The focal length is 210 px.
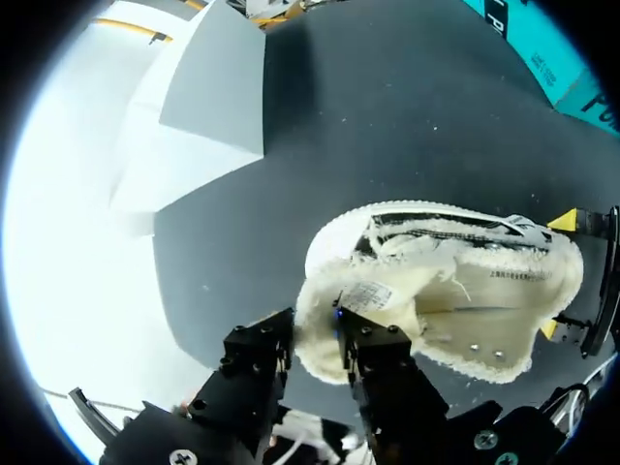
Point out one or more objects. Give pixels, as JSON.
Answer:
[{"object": "small printed label", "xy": [365, 294]}]

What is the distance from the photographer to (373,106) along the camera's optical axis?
0.174m

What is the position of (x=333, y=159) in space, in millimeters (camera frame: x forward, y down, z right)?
(197, -80, 18)

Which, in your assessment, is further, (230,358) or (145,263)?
(145,263)

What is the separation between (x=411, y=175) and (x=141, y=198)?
406 mm

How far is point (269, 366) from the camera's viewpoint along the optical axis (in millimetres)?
68

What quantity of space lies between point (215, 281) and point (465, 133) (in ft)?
1.236

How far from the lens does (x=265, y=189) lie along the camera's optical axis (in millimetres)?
235

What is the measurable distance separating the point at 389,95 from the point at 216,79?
187 millimetres

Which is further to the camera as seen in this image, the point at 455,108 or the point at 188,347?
the point at 188,347

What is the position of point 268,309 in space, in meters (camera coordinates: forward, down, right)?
(0.245, 0.091, -0.060)

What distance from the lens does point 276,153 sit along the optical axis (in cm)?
22.6

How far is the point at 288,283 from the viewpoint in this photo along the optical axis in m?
0.228

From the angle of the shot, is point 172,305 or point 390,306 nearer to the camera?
point 390,306

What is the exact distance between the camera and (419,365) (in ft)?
0.543

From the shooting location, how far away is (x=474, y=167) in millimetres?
138

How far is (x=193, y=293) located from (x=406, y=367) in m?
0.383

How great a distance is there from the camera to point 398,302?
0.344 feet
